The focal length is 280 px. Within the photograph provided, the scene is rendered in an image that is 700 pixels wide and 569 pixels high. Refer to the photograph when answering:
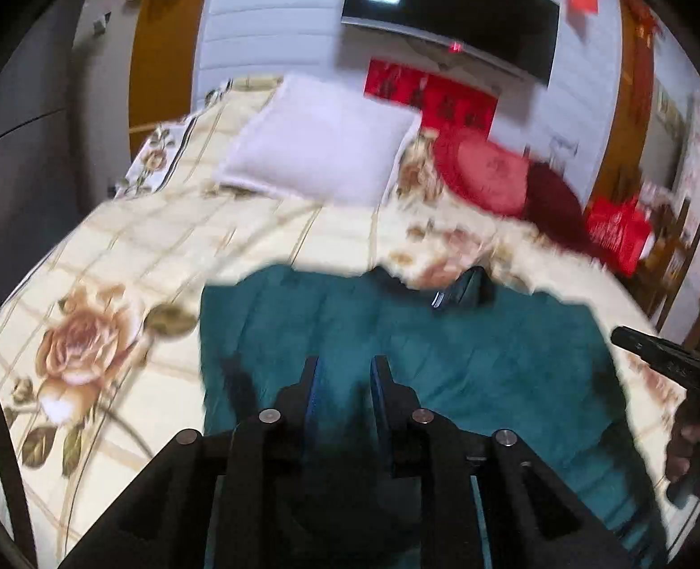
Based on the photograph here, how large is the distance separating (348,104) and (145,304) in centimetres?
60.4

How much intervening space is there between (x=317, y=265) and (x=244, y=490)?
0.315m

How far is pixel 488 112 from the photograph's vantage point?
77.1cm

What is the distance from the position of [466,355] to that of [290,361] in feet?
0.427

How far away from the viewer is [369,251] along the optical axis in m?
0.401

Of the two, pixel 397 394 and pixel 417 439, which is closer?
pixel 417 439

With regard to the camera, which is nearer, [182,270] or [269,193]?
[182,270]

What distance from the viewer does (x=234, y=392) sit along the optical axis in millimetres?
146

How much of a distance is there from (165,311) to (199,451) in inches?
9.34

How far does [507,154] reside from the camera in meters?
0.804

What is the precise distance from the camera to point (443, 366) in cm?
18.2

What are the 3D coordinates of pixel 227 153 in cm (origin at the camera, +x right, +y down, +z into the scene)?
(-27.1, -29.3, 52.2)

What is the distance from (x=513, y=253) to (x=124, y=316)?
0.658 metres

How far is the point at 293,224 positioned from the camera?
432 millimetres

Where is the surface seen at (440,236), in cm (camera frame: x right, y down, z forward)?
(16.8, -9.0, 49.1)

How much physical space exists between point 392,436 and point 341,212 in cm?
46.5

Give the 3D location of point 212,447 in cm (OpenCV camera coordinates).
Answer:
(-4.2, 4.9, 6.6)

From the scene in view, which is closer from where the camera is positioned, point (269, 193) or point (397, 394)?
point (397, 394)

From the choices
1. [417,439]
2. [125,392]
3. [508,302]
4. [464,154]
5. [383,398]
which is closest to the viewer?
[417,439]

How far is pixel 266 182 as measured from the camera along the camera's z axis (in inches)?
21.05

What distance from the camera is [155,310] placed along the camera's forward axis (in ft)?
0.791

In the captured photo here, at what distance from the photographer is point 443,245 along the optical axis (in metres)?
0.463

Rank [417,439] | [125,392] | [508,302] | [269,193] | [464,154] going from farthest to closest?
[464,154], [269,193], [508,302], [125,392], [417,439]
